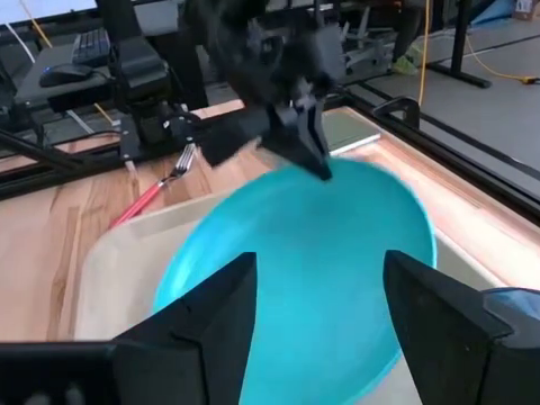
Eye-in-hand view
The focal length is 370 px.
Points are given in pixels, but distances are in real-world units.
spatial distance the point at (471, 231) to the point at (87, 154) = 616mm
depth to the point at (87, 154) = 660mm
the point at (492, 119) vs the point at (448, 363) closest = the point at (448, 363)
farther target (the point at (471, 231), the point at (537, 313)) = the point at (471, 231)
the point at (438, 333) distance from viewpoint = 73mm
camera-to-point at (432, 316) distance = 75mm
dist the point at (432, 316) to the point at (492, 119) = 2820mm
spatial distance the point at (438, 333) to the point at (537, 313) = 154mm
